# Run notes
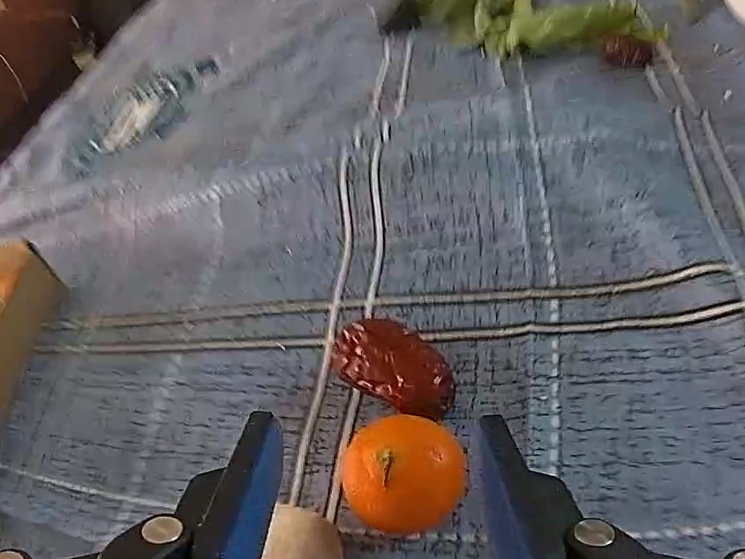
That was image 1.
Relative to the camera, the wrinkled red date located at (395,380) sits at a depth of seven inches.
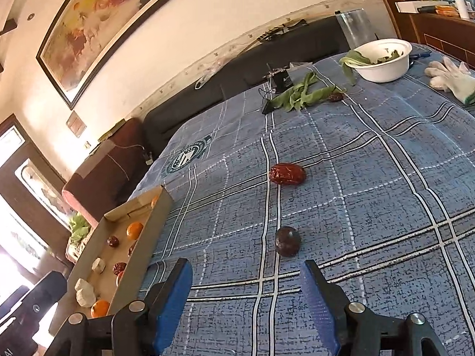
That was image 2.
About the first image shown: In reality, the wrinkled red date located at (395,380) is one inch wide.
